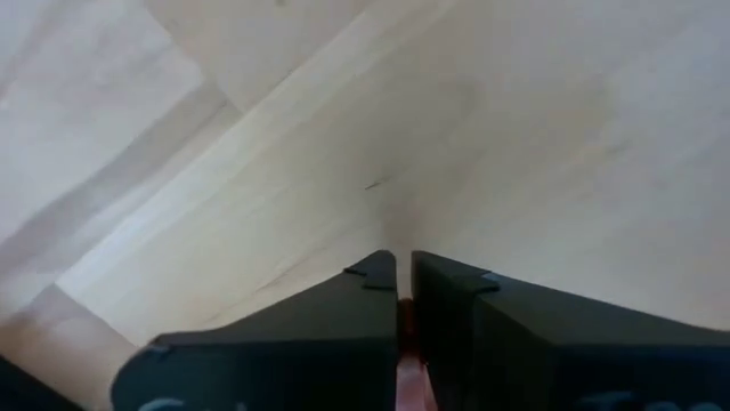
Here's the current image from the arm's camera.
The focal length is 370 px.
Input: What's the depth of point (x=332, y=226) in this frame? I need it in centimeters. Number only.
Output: 11.3
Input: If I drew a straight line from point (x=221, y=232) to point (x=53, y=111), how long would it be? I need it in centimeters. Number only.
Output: 5.7
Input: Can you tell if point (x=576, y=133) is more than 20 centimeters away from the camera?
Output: No
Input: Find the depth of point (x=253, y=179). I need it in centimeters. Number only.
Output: 10.8
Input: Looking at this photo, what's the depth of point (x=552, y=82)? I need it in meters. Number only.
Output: 0.090
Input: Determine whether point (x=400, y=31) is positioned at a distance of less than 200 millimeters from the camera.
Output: Yes
